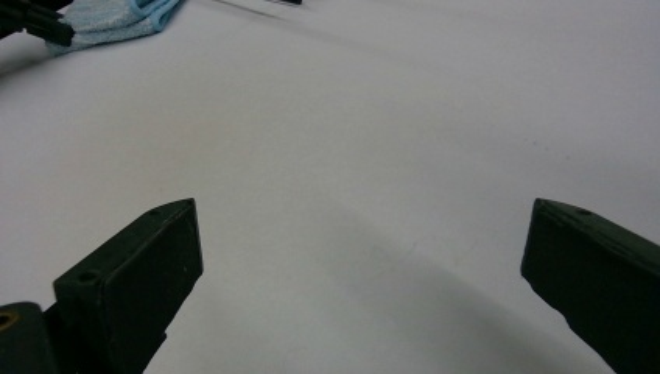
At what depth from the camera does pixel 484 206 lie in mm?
151

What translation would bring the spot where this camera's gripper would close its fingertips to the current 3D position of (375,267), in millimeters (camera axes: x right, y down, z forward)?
(11, 28, 34)

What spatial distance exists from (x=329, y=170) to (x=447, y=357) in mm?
104

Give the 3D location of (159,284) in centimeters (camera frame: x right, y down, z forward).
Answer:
(-3.6, 2.1, 7.2)

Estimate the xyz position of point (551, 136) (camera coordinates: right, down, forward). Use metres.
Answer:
(0.109, -0.025, 0.165)

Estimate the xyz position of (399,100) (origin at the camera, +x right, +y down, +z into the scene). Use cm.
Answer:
(4.2, -5.2, 20.5)

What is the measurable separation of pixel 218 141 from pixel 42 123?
19.5cm

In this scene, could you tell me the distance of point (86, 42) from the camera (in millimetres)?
372

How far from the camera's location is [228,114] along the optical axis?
0.238 m

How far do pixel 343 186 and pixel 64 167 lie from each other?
214 mm

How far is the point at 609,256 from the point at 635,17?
0.215m

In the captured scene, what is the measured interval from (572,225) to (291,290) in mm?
108

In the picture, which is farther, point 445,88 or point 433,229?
point 445,88

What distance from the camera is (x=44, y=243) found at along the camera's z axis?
0.203m

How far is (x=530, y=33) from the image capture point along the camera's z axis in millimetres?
215

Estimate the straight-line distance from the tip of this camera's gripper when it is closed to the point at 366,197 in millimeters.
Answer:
57

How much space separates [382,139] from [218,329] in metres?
0.125

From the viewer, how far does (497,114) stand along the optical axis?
0.595 feet

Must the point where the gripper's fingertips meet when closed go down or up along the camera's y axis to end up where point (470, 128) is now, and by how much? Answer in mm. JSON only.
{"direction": "up", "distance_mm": 38}

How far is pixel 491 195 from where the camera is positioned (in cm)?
15.4

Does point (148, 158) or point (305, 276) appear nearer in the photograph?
point (305, 276)

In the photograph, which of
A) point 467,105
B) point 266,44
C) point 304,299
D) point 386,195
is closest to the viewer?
point 304,299

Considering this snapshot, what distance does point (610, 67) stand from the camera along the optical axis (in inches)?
7.18

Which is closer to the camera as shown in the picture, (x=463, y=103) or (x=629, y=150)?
(x=629, y=150)

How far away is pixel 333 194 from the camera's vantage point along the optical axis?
0.572 feet

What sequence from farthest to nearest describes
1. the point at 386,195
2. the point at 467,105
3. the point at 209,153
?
the point at 209,153 > the point at 467,105 > the point at 386,195

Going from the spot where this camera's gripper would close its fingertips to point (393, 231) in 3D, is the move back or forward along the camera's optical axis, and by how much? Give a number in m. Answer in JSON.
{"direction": "forward", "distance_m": 0.042}
